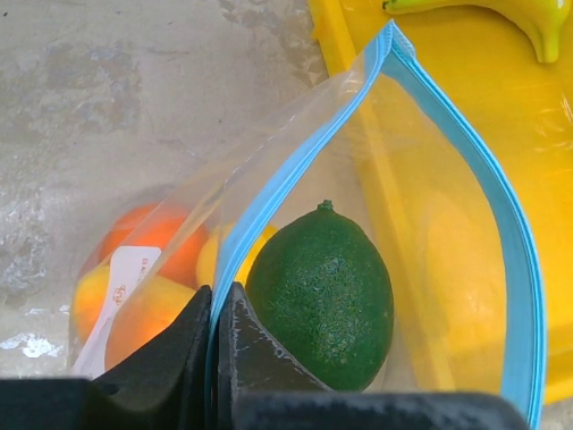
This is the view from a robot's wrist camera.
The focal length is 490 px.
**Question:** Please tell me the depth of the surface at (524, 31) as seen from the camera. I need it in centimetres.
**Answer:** 46.0 centimetres

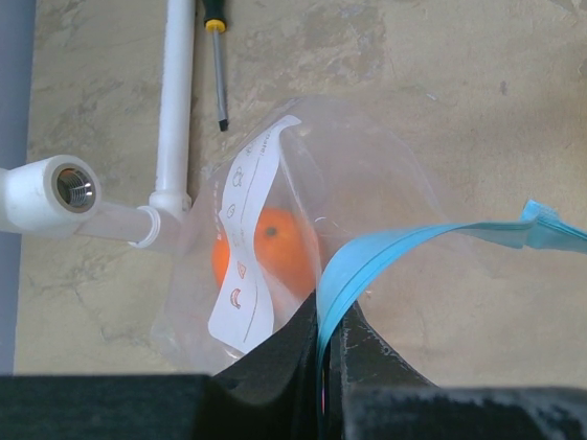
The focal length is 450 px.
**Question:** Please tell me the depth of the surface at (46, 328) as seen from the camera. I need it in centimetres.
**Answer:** 45.5 centimetres

